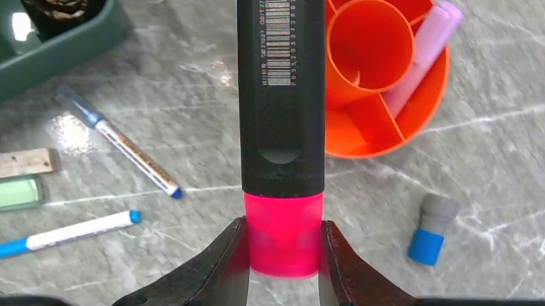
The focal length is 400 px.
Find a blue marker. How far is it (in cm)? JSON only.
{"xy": [69, 97], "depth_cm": 33.5}
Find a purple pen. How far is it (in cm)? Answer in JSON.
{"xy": [443, 19], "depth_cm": 28.3}
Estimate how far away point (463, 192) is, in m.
0.414
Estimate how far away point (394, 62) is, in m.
0.288
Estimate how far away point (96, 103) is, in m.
0.346
